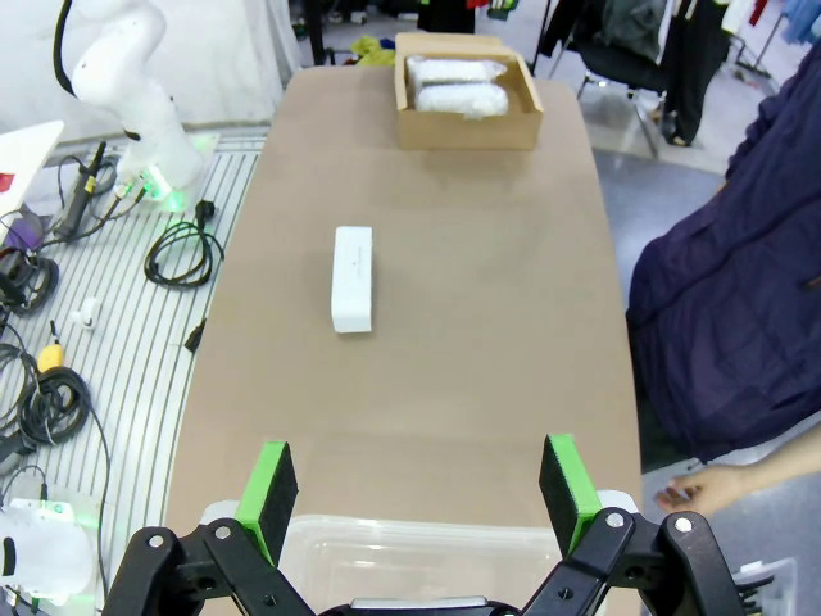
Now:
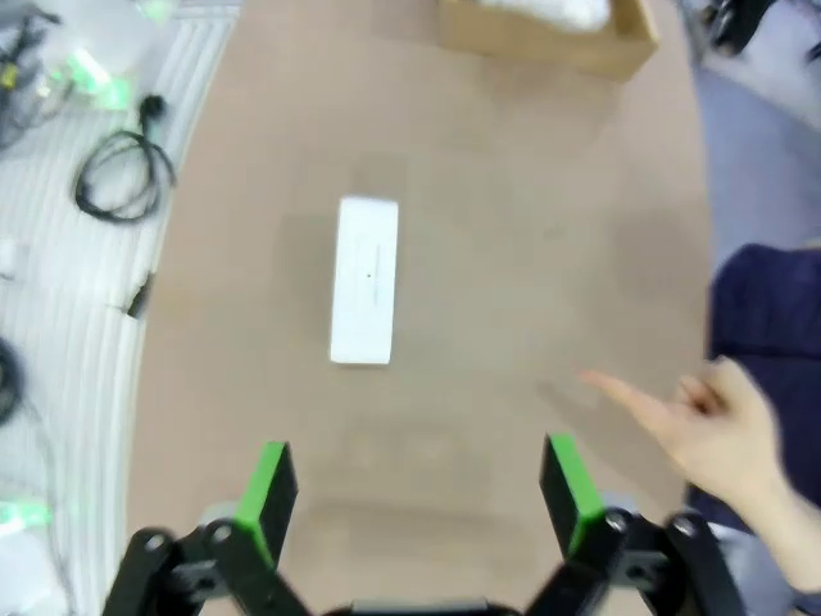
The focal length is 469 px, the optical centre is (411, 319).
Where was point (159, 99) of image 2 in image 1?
[209, 203]
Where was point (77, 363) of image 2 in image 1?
[138, 387]
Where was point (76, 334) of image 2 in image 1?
[139, 365]
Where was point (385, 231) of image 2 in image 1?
[363, 240]
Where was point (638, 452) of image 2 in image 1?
[581, 391]
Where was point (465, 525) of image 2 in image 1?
[442, 451]
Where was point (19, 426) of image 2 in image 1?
[82, 438]
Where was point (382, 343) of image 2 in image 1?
[364, 302]
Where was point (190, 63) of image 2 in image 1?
[230, 182]
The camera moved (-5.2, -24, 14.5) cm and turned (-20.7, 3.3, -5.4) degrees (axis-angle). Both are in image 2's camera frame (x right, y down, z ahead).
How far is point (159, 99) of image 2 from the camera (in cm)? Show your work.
In image 1: (209, 203)
Lens distortion: too large to triangulate
Estimated depth ≈ 54.3 cm
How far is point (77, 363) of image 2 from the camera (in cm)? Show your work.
In image 1: (138, 387)
Lens distortion: too large to triangulate
Estimated depth ≈ 51.7 cm
